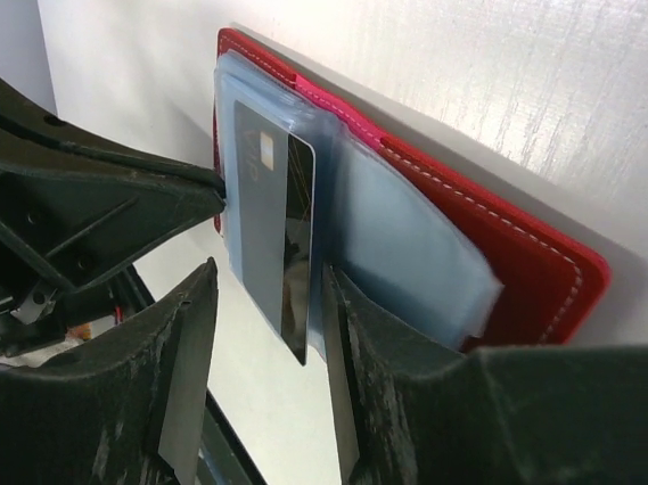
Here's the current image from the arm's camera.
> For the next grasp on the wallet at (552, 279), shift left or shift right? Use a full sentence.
Compared with the jaws, the wallet at (552, 279) is off to the right.
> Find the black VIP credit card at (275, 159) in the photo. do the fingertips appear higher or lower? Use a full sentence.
The fingertips are lower in the photo.
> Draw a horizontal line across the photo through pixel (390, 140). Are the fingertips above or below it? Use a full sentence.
The fingertips appear below pixel (390, 140) in the photo.
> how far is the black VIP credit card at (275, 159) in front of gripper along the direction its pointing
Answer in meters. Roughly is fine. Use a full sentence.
For the fingertips to be even with the black VIP credit card at (275, 159), the arm must advance 0.03 m.
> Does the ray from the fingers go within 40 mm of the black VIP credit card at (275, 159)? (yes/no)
Yes.
